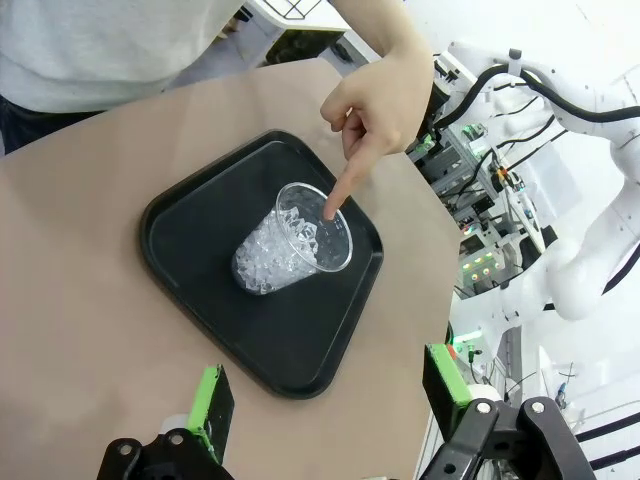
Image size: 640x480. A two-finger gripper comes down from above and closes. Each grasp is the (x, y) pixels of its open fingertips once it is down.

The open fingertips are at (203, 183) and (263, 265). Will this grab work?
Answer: No

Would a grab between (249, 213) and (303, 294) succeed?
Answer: Yes

